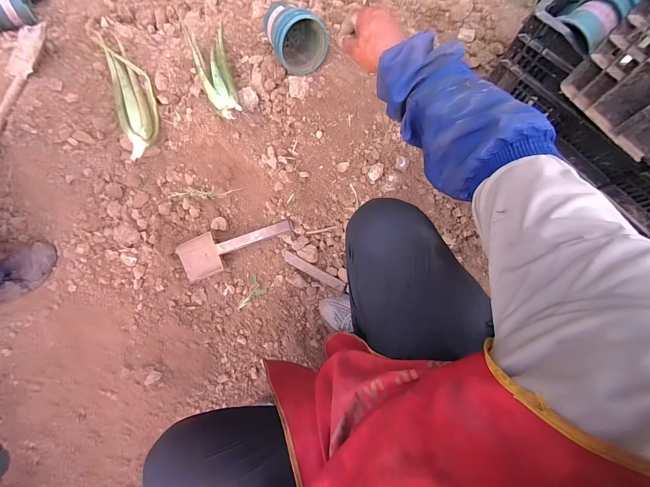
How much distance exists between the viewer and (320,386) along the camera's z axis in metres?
0.460

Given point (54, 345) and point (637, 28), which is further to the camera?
point (54, 345)

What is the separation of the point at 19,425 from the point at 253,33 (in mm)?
1023

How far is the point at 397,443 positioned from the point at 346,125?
0.556 m

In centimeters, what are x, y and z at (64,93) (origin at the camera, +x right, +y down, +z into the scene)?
(-61.0, -35.1, 69.3)

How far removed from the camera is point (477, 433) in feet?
0.688

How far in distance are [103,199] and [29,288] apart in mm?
276

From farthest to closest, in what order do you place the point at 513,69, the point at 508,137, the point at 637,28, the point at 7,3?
the point at 7,3 → the point at 513,69 → the point at 637,28 → the point at 508,137

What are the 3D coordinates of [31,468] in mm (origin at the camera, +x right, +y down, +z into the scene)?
(-629, 482, 637)

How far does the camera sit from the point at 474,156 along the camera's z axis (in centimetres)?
32.0

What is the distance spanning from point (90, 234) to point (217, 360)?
0.411 metres

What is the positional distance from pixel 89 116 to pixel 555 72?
100.3 centimetres

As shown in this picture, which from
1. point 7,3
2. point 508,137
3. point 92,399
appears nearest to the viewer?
point 508,137

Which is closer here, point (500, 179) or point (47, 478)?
point (500, 179)

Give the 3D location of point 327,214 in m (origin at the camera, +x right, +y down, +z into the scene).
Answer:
(0.005, -0.065, 0.673)

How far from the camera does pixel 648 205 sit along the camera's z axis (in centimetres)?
55.3

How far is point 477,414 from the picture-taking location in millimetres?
219

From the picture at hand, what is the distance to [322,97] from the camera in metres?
0.604

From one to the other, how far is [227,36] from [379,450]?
2.640 ft

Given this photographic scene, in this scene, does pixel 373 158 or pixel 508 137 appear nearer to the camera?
pixel 508 137

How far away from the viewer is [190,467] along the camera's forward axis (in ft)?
1.153

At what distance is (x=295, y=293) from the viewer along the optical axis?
0.673 metres

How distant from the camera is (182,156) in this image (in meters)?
0.678
